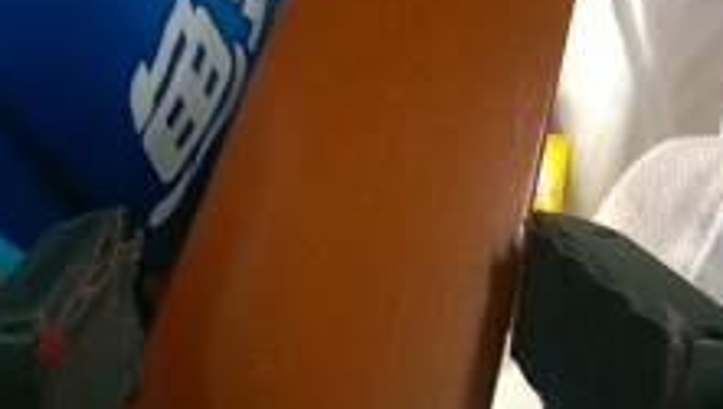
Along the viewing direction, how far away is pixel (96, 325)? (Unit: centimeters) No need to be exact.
7 centimeters.

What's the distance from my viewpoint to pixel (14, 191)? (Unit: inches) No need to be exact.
4 inches.

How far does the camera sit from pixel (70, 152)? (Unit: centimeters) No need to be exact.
11 centimeters.

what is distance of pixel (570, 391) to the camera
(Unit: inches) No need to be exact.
3 inches.

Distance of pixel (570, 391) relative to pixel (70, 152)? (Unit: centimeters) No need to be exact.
8 centimeters.

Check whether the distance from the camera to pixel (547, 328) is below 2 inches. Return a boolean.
False

